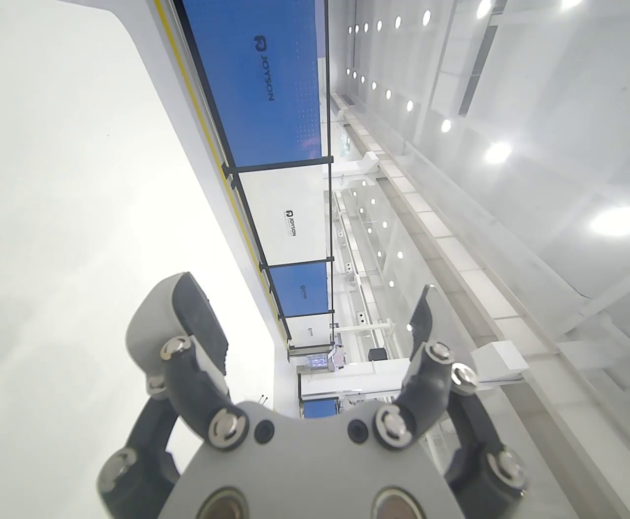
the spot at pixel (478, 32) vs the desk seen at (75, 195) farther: spot at pixel (478, 32)
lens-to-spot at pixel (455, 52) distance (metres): 3.42
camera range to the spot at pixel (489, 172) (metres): 3.16
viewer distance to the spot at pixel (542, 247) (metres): 2.63
